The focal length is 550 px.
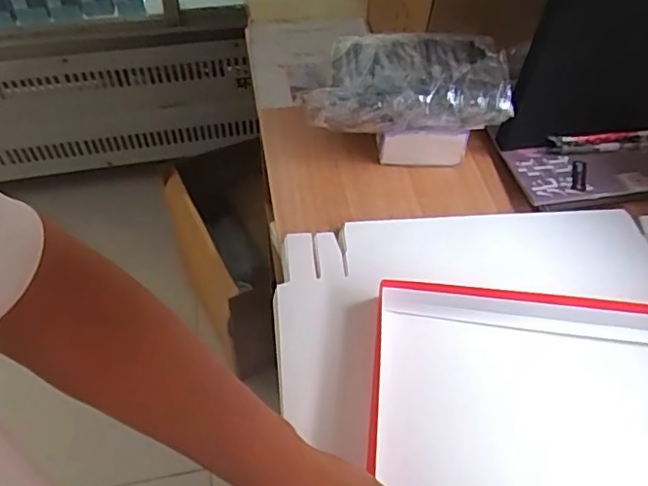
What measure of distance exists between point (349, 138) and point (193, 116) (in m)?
0.961

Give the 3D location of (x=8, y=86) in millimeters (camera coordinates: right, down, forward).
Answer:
(-740, -365, 1295)

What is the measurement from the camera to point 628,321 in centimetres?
50.7

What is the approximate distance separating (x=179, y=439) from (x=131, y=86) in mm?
1225

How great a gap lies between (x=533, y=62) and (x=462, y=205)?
0.539ft

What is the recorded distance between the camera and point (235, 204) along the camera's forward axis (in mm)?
1331

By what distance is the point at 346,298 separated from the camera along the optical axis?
544 mm

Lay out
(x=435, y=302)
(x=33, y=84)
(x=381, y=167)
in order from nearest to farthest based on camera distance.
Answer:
(x=435, y=302)
(x=381, y=167)
(x=33, y=84)

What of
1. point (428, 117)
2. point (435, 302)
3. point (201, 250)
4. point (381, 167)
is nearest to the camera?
point (435, 302)

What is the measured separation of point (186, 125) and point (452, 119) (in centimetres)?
105.9

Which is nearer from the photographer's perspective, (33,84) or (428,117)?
(428,117)

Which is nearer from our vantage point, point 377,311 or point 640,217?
point 377,311

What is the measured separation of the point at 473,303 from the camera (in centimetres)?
52.3

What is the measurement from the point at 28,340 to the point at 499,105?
49.7 cm

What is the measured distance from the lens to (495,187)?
634mm

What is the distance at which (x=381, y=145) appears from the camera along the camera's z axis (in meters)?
0.638

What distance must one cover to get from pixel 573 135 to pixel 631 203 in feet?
0.337

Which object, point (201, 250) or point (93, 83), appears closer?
point (201, 250)

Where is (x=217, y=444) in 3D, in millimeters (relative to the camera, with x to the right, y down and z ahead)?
(-65, 123, 338)

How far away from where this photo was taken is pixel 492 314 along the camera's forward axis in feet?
1.715

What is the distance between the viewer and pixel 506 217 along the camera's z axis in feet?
1.987

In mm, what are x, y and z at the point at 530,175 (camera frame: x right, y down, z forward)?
(240, -78, 641)

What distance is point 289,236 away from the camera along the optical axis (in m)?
0.576
